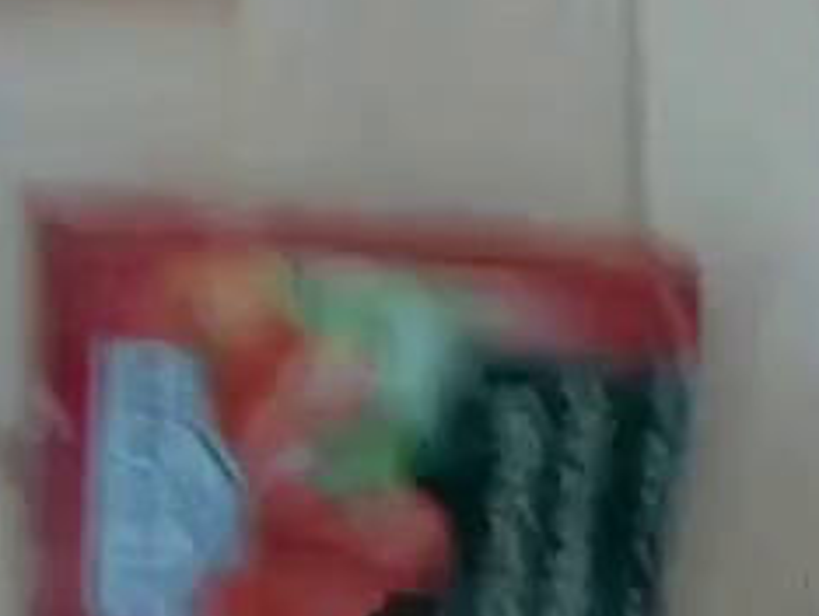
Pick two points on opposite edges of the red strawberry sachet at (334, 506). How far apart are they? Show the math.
True size: about 7.2 cm
Edges: (32, 478), (659, 538)
Size in the image = sqrt((659 - 32)^2 + (538 - 478)^2) = 630 px
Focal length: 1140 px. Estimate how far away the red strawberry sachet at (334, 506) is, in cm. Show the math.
Depth = focal length * true size / size in the image = 1140 * 7.2 / 630 = 13.0 cm
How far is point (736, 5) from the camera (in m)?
0.120
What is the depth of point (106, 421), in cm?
12.8
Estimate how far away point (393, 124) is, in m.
0.126
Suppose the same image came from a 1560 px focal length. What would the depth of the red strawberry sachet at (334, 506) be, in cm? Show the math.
Depth = focal length * true size / size in the image = 1560 * 7.2 / 630 = 17.8 cm
